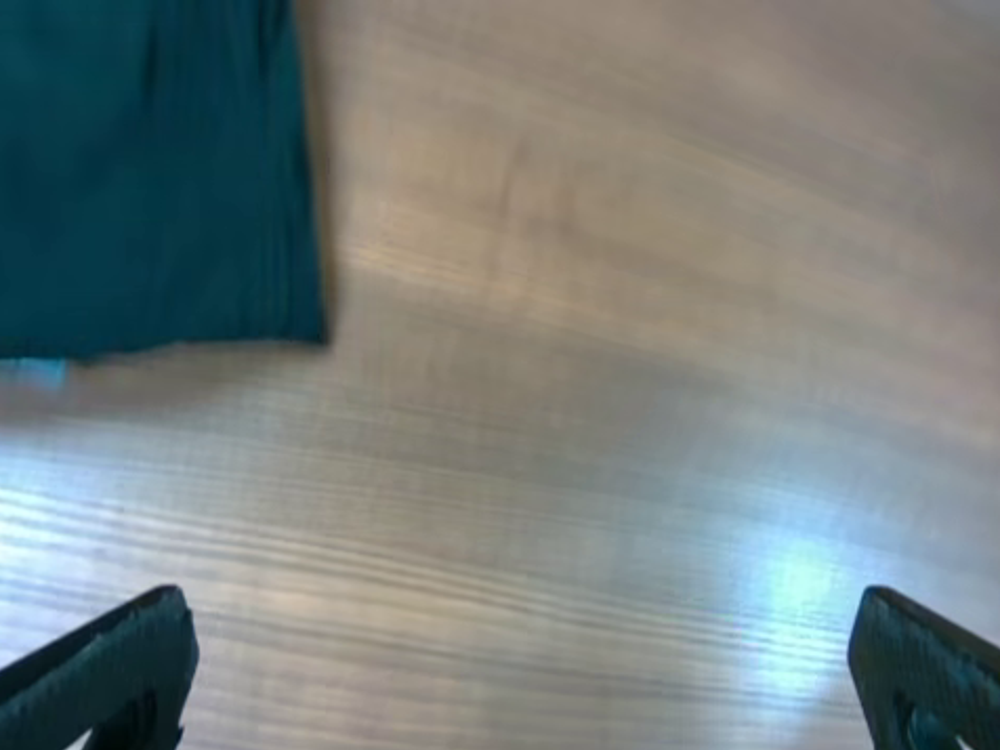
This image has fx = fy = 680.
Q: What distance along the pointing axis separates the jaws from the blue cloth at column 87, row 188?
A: 145 millimeters
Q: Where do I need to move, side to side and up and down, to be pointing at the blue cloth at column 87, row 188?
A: left 138 millimeters, then up 33 millimeters
